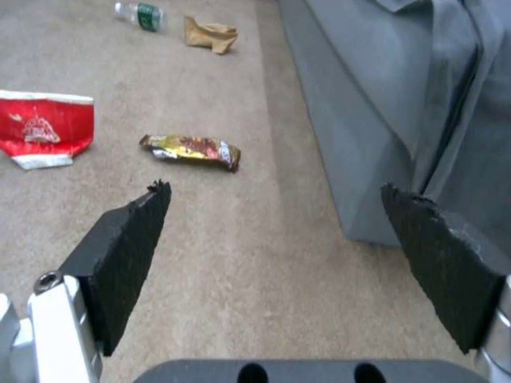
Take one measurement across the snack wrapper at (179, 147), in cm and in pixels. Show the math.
True size ~ 20.5 cm
Opposite edges: (140, 140), (240, 158)
Size in the image = sqrt((240 - 140)**2 + (158 - 140)**2) = 102 px
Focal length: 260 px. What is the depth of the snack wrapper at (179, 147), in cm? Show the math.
Depth = focal length * true size / size in the image = 260 * 20.5 / 102 = 52.3 cm
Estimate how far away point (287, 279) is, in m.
0.41
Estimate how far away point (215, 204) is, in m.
0.47
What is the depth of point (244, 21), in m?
1.20
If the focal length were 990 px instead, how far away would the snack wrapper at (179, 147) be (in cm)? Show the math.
Depth = focal length * true size / size in the image = 990 * 20.5 / 102 = 199.0 cm
